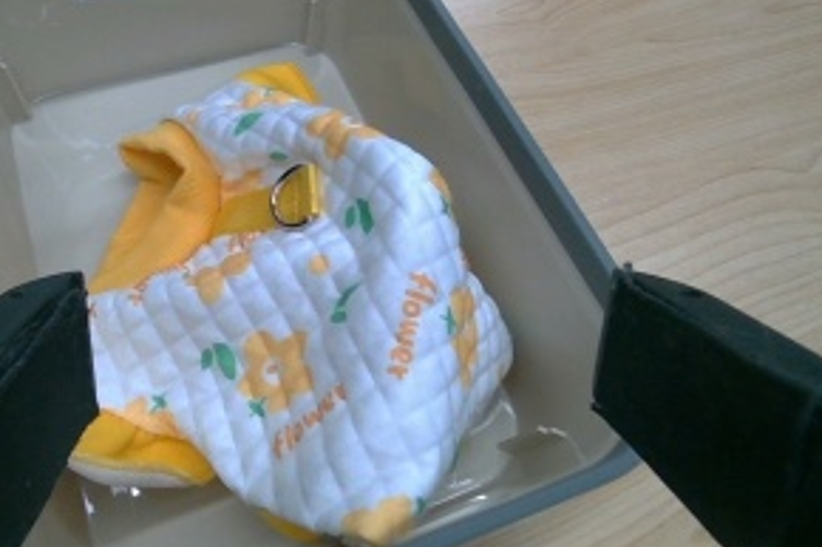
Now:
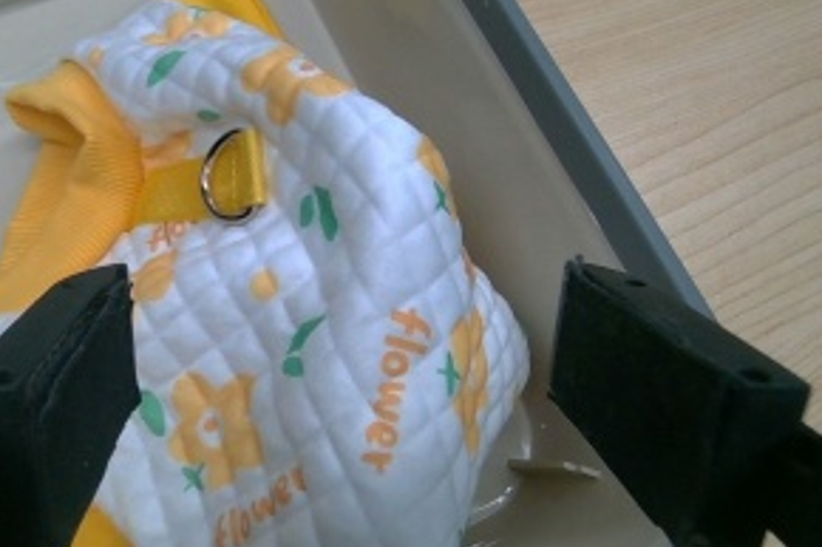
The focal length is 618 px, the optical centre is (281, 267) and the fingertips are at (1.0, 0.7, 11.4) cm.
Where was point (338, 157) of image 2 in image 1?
[375, 177]
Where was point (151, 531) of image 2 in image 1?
[223, 446]
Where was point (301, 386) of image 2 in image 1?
[345, 329]
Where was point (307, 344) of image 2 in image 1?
[349, 301]
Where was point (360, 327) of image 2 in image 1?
[388, 283]
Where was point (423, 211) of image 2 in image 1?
[433, 212]
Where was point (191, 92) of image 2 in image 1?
[267, 139]
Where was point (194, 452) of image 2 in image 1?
[258, 389]
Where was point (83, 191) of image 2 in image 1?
[177, 211]
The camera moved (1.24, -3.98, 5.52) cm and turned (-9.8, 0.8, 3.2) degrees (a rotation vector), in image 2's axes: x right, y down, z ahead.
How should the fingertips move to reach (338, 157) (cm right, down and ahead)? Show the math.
Same point in image 1: (375, 177)
Lens distortion: small
With the camera's turn undone = (375, 177) rotated by (9.8, -0.8, -3.2) degrees = (361, 60)
Parallax in y = 60 - 157 = -97 px
Pixels from centre = 60 - 267 = -207 px
Depth = (focal length · move down - pixels from centre · move ahead) / parallax = (618 · (-3.98) - (-207) · 5.52) / (-97) = (-2459.64 - (-1142.64)) / (-97) = -1317 / (-97) = 13.6 cm
Right of the camera = (x - centre x) · depth / focal length = (338 - 281) · 13.6 / 618 = 1.3 cm
Down from the camera = (y - centre y) · depth / focal length = (157 - 267) · 13.6 / 618 = -2.4 cm
Offset = (right, down, depth) - fingertips = (1.3, -2.4, 13.6) - (1.0, 0.7, 11.4) = (0.3, -3.1, 2.2) cm
Would the fingertips close on that exact spot? no
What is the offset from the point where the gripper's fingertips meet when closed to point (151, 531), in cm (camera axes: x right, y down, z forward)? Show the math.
Same point in image 1: (223, 446)
Lens distortion: small
With the camera's turn undone = (223, 446) rotated by (9.8, -0.8, -3.2) degrees = (223, 339)
Parallax in y = 339 - 531 = -192 px
Pixels from centre = 339 - 267 = 72 px
Depth = (focal length · move down - pixels from centre · move ahead) / parallax = (618 · (-3.98) - 72 · 5.52) / (-192) = (-2459.64 - 397.44) / (-192) = -2857.08 / (-192) = 14.9 cm
Right of the camera = (x - centre x) · depth / focal length = (151 - 281) · 14.9 / 618 = -3.1 cm
Down from the camera = (y - centre y) · depth / focal length = (531 - 267) · 14.9 / 618 = 6.4 cm
Offset = (right, down, depth) - fingertips = (-3.1, 6.4, 14.9) - (1.0, 0.7, 11.4) = (-4.1, 5.7, 3.5) cm
Would the fingertips close on that exact spot? no
